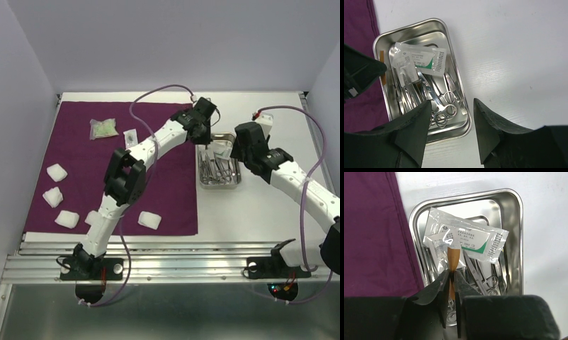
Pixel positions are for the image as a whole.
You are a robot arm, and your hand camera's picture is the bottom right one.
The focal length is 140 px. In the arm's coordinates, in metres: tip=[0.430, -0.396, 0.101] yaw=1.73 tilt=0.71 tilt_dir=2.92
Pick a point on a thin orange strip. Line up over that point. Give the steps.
Thin orange strip: pixel (452, 258)
Going straight down, the gripper lands at: (451, 272)
Gap right in the image ≈ 0.001 m
Gap up in the image ≈ 0.018 m
Image right, in the arm's axes = (cos(yaw), sin(yaw)) = (cos(1.73), sin(1.73)) = (-0.159, 0.987)
Image up, in the arm's axes = (-sin(yaw), cos(yaw)) = (-0.987, -0.159)
Move = gap right × image right + gap up × image up = 0.001 × (-0.159, 0.987) + 0.018 × (-0.987, -0.159) = (-0.018, -0.002) m
New position = tip + move = (0.430, -0.396) + (-0.018, -0.002) = (0.412, -0.398) m
Length of the move = √((-0.018)² + (-0.002)²) = 0.018 m
Lined up to begin with (within 0.02 m)? 0.018 < 0.02, so yes
